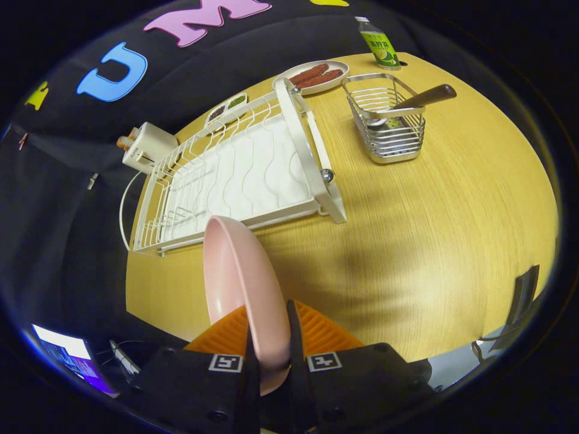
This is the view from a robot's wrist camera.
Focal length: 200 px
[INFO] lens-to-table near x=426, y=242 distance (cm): 17
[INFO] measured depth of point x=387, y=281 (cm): 17
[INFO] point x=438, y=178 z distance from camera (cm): 18
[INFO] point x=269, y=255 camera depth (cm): 25
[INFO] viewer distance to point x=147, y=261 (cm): 40
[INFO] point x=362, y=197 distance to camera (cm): 22
